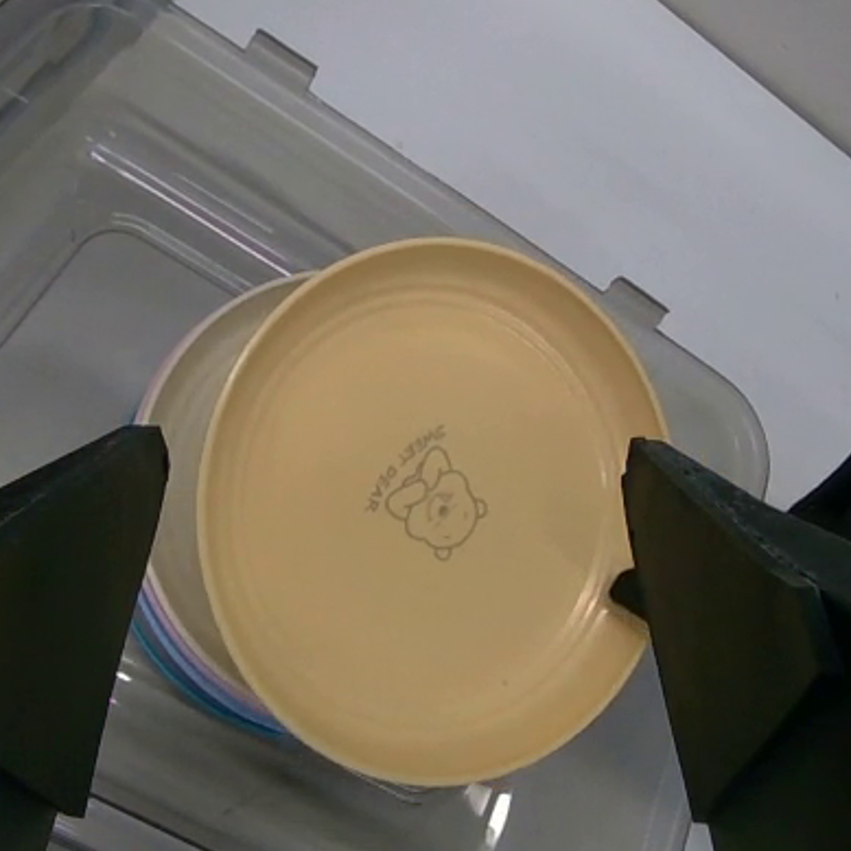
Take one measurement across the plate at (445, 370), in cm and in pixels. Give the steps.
Physical size: about 19.4 cm
Edge pixels: (402, 781), (453, 239)
Size in the image = sqrt((453 - 402)^2 + (781 - 239)^2) = 544 px
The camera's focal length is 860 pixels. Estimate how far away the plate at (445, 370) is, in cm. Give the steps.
Distance = focal length * physical size / size in the image = 860 * 19.4 / 544 = 30.7 cm
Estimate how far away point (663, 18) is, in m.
0.679
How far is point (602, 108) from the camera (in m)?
0.613
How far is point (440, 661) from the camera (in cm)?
31.9
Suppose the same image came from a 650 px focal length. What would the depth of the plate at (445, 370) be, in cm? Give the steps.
Distance = focal length * physical size / size in the image = 650 * 19.4 / 544 = 23.2 cm
